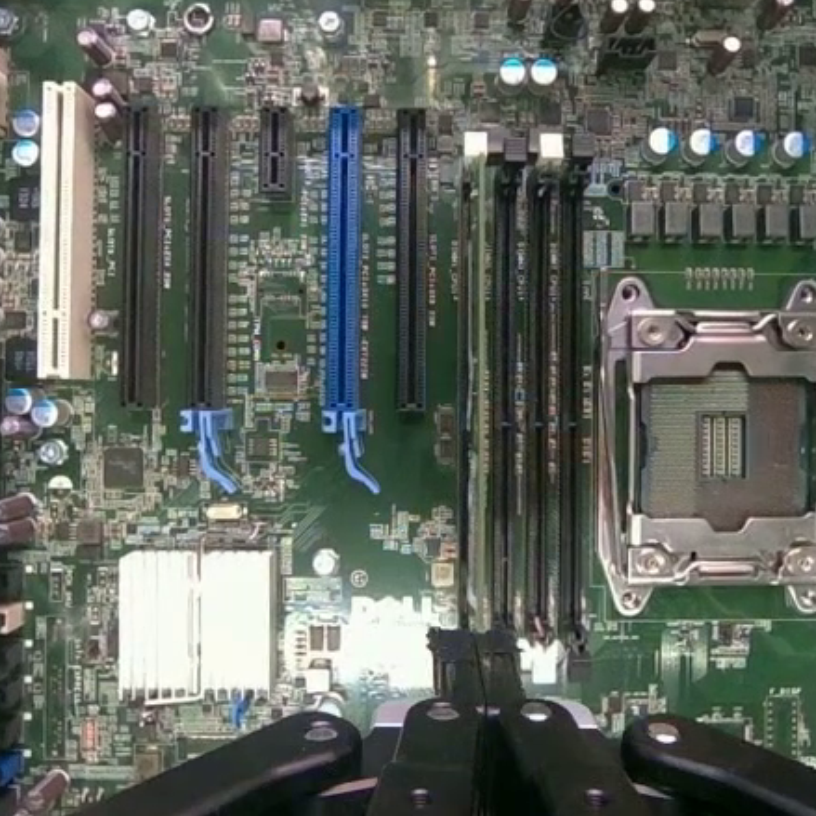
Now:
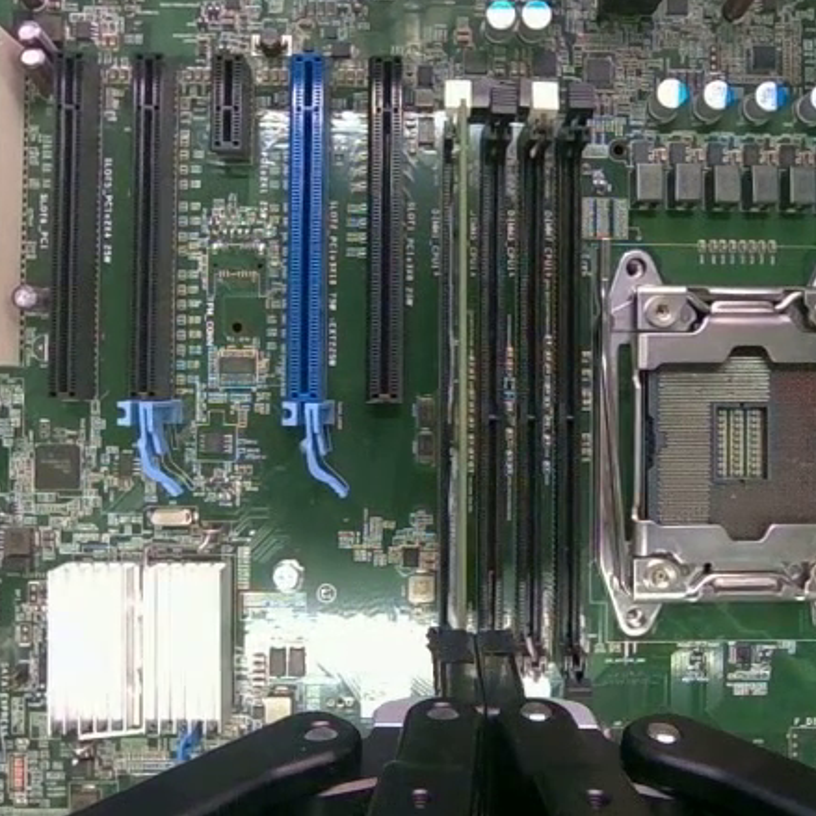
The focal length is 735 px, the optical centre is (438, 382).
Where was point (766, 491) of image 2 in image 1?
[745, 489]
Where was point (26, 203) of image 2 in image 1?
[96, 236]
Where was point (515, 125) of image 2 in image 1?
[525, 169]
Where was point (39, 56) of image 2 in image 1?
[110, 110]
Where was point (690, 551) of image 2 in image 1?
[678, 541]
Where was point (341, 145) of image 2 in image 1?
[371, 185]
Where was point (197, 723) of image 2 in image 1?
[248, 692]
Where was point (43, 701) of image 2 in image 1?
[112, 672]
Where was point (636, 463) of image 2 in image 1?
[631, 464]
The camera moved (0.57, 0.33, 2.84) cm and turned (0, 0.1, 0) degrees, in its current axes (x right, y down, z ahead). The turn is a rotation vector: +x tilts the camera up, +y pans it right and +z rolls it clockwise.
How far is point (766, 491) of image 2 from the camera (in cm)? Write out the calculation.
Match in image 1: (745, 489)
Lens distortion: small
Corrected for the turn = (745, 489) rotated by (0, -0.1, 0) degrees = (743, 489)
Disparity in x = 743 - 766 = -23 px
Pixels from centre = 743 - 438 = 305 px
Depth = (focal length × move right - pixels from centre × move ahead) / disparity = (735 × 0.57 - 305 × 2.84) / (-23) = (418.95 - 866.2) / (-23) = -447.25 / (-23) = 19.4 cm
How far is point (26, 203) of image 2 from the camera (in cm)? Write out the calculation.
Match in image 1: (96, 236)
Lens distortion: small
Corrected for the turn = (96, 236) rotated by (0, -0.1, 0) degrees = (94, 236)
Disparity in x = 94 - 26 = 68 px
Pixels from centre = 94 - 438 = -344 px
Depth = (focal length × move right - pixels from centre × move ahead) / disparity = (735 × 0.57 - (-344) × 2.84) / 68 = (418.95 - (-976.96)) / 68 = 1395.91 / 68 = 20.5 cm
